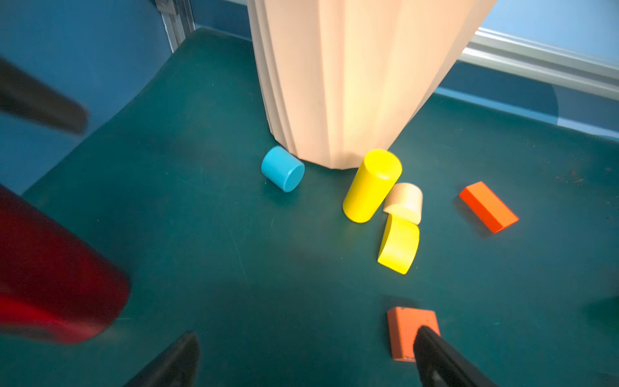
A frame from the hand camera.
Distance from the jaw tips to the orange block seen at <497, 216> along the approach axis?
121 millimetres
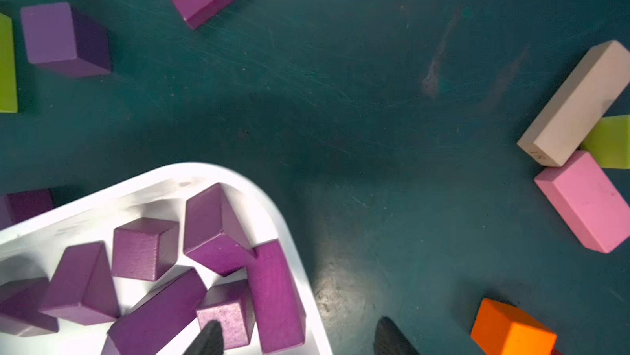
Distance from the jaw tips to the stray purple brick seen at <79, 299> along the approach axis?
55 millimetres
